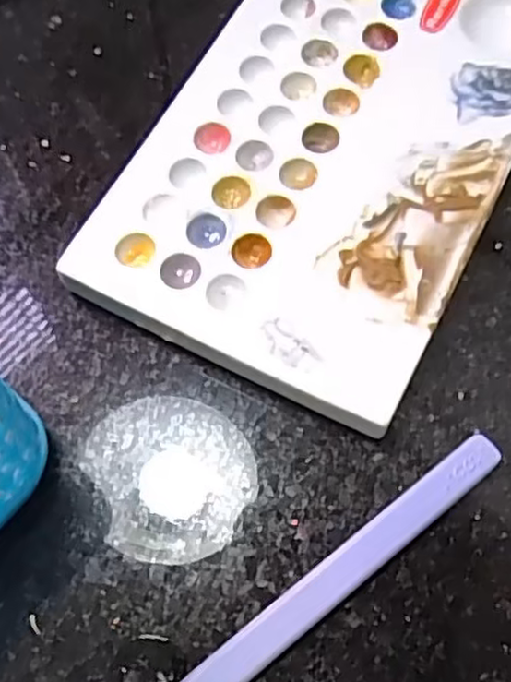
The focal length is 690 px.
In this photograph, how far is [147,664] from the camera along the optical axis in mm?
149

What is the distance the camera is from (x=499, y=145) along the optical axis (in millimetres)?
199

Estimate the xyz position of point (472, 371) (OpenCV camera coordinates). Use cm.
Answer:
(5.7, 0.9, 18.1)

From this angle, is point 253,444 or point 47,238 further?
point 47,238

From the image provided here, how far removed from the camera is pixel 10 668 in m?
0.149

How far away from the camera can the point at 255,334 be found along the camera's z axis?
174mm

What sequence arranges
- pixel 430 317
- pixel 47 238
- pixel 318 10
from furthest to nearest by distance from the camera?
pixel 318 10, pixel 47 238, pixel 430 317

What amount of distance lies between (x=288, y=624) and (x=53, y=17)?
0.201 m

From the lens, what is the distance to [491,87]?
20.8 cm

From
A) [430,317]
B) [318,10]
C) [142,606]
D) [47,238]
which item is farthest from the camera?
[318,10]

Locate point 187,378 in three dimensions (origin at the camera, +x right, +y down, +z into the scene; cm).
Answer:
(-1.8, 1.1, 18.1)

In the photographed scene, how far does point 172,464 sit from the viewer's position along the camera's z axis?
0.170 metres

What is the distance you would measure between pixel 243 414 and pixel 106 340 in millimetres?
42

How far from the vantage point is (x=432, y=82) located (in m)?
0.209

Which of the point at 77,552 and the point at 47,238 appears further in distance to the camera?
the point at 47,238

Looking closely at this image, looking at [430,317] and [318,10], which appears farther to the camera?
[318,10]

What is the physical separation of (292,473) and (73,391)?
0.199 ft

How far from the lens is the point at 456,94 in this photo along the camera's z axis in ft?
0.677

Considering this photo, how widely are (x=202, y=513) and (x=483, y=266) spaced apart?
102mm

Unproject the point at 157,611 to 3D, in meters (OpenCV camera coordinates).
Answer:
(-0.023, 0.063, 0.154)

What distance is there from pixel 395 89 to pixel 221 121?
0.051 metres

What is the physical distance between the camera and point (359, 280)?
0.180 metres
